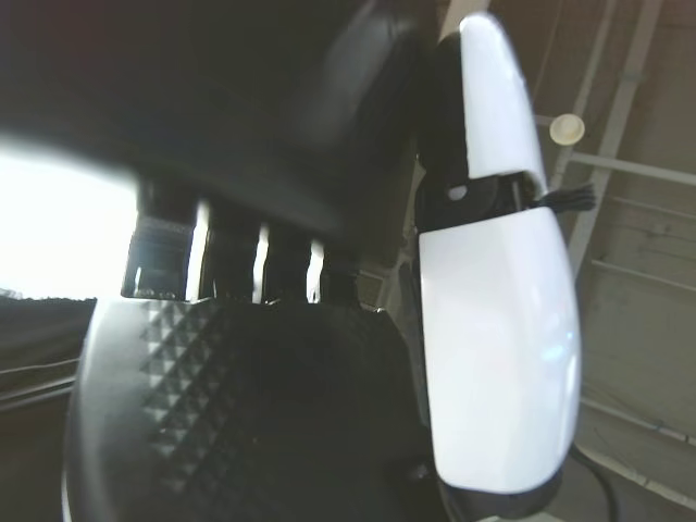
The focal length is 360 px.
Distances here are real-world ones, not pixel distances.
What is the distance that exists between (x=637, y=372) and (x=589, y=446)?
0.59 m

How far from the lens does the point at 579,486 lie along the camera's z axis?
2332 mm

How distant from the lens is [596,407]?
95.14 inches

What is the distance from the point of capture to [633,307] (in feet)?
7.94

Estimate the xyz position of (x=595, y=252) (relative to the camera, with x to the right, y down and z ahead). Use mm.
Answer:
(1665, -241, 2522)

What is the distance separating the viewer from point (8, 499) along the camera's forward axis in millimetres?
387

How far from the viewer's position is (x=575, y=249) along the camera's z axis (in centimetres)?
224.2

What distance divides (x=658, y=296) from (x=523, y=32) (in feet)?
6.75

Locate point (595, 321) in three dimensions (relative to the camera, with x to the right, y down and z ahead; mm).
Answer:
(1639, 238, 2483)

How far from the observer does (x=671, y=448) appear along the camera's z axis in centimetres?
222.4

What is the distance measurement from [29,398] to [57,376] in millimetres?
37

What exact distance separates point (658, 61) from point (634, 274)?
149.5 cm

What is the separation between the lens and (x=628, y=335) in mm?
2411

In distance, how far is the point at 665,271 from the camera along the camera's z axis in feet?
7.81

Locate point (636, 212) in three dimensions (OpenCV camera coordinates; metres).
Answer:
(1.926, -0.517, 2.462)

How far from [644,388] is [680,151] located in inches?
62.78

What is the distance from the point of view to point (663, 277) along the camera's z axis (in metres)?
2.38
